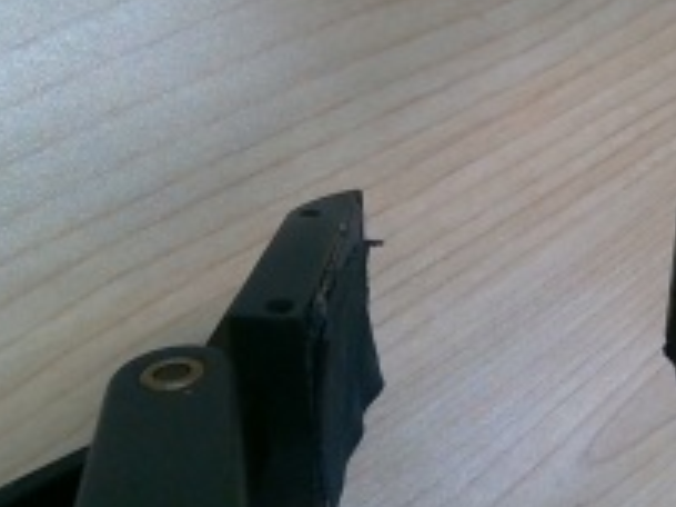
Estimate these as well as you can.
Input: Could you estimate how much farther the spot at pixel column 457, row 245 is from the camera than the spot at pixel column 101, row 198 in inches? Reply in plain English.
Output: The spot at pixel column 457, row 245 sits 0.9 inches further back.
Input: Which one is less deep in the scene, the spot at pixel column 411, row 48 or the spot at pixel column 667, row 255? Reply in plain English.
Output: I'd say the spot at pixel column 411, row 48.
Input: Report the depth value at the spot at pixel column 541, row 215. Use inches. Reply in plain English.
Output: 6.2 inches or so.
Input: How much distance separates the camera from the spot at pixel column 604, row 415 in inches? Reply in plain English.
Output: 6.4 inches or so.
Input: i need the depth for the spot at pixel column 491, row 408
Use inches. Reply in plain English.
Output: 6.0 inches.
